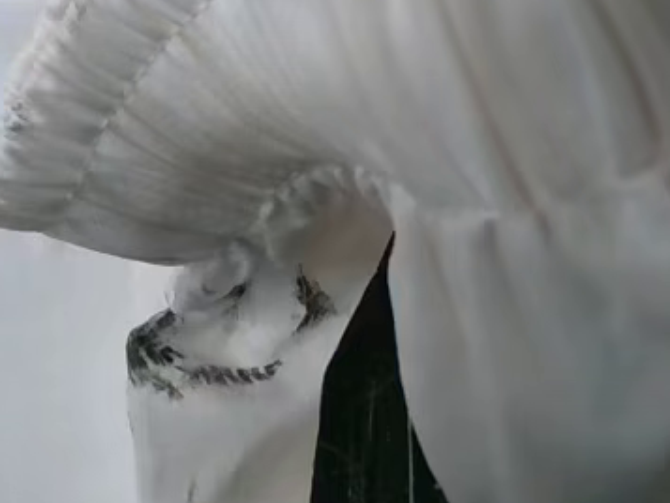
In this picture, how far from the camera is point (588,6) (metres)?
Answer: 0.098 metres
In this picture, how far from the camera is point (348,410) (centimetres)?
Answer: 8.3 centimetres
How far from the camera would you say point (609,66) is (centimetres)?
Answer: 10.0 centimetres
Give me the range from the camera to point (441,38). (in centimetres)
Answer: 10.5 centimetres
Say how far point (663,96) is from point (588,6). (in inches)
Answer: 0.7 inches
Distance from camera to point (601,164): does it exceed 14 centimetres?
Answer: no
